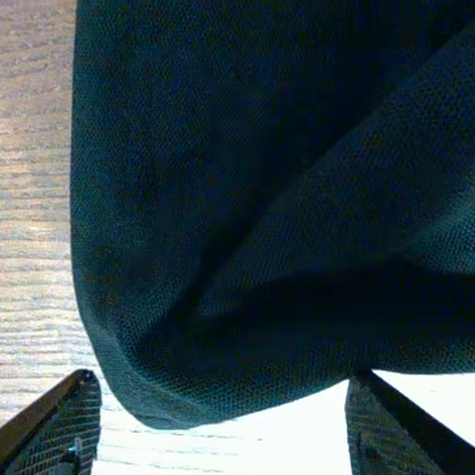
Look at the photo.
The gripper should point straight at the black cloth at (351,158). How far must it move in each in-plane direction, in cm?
3.2 centimeters to the right and 4.6 centimeters up
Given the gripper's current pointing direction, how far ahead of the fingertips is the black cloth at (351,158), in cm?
2.3 centimeters
